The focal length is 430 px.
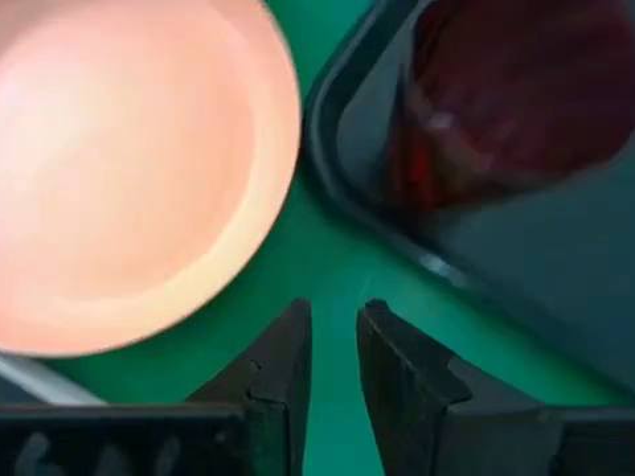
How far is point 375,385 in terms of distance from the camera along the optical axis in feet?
0.288

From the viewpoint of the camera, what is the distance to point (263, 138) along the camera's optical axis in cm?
26.7

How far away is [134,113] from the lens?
274 millimetres

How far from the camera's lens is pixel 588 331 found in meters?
0.271

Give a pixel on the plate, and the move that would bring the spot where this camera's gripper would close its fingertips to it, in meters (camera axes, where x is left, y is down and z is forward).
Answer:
(66,159), offset (0.165, -0.071, 0.155)

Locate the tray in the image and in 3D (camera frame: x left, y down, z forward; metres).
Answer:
(556,291), at (-0.149, 0.034, 0.275)

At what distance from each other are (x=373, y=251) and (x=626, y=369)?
0.559ft

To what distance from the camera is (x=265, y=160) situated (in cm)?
26.3

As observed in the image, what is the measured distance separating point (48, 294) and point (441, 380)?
254mm

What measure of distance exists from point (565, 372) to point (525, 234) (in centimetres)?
8.8

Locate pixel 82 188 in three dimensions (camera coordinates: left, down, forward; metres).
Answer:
(0.148, -0.031, 0.262)

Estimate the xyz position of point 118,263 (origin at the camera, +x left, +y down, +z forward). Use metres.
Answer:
(0.122, 0.016, 0.254)

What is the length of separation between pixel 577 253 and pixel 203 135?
0.826 feet

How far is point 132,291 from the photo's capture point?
24.9 centimetres

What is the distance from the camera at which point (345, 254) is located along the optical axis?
27.1 centimetres

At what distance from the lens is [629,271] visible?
0.922ft
